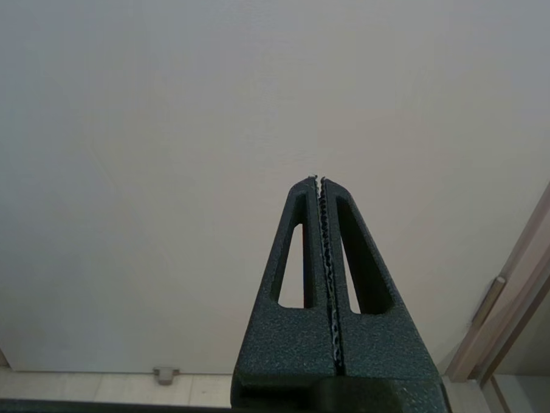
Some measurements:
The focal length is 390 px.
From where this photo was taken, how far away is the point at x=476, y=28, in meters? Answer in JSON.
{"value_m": 0.428}
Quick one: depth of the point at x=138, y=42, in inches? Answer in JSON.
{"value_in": 17.4}
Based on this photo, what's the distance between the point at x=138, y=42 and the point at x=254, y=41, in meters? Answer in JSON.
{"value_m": 0.130}
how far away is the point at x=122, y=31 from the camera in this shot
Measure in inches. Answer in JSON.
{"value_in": 17.1}
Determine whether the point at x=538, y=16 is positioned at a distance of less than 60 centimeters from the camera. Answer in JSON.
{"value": true}
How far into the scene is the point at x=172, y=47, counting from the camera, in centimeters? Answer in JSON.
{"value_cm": 44.4}
